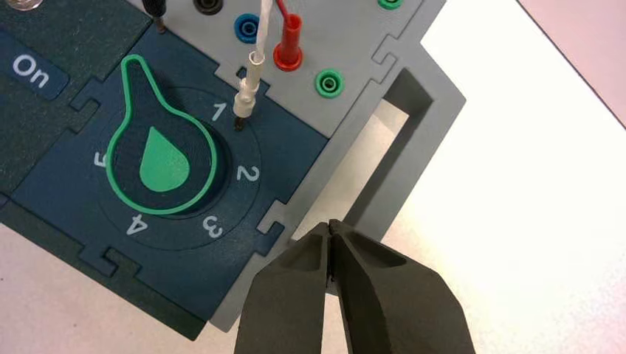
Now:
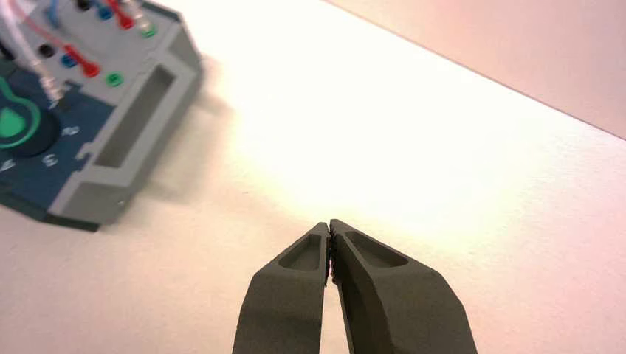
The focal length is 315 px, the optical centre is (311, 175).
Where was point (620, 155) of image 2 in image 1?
out of view
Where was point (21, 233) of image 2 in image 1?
[14, 266]
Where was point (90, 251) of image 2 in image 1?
[110, 327]
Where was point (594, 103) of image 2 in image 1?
out of view
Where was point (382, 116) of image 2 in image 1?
[563, 261]
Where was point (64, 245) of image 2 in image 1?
[74, 306]
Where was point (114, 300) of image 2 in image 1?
out of view
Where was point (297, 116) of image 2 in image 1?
[455, 220]
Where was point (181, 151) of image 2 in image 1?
hidden
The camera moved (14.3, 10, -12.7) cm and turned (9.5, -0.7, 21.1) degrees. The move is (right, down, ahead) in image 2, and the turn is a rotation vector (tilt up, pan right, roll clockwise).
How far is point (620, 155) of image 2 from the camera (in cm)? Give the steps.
In image 1: out of view, so can't triangulate
Depth by eye ≈ 36.7 cm
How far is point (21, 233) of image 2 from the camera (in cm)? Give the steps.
In image 1: (14, 266)
Lens distortion: small
With the camera's turn undone = (14, 266) rotated by (-9.5, 0.7, -21.1) degrees = (60, 436)
Disparity in y = 436 − 233 = 203 px
Pixels from centre = 436 − 175 = 261 px
Depth = (focal length × move down − pixels from centre × move ahead) ÷ disparity = (315 × 10 − 261 × (-12.7)) ÷ 203 = (3150 − (-3314.7)) ÷ 203 = 6464.7 ÷ 203 = 31.8 cm
